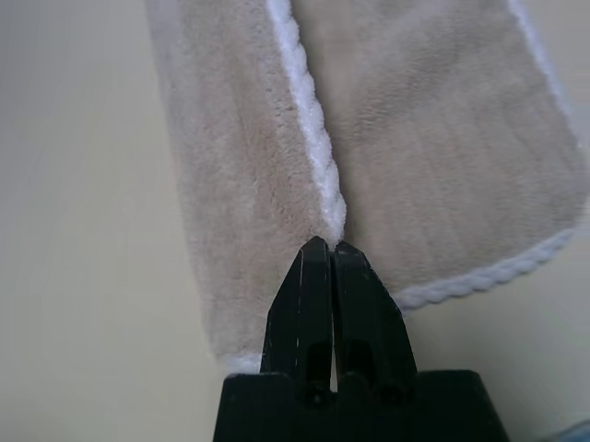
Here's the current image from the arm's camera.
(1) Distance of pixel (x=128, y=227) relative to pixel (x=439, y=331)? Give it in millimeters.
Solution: 136 mm
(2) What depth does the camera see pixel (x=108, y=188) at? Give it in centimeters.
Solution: 15.9 cm
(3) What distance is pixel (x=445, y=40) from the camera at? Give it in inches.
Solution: 6.7 in
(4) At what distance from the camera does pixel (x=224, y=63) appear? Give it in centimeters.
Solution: 14.7 cm
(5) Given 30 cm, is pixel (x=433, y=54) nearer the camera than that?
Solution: yes
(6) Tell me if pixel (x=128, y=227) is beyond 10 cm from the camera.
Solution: yes
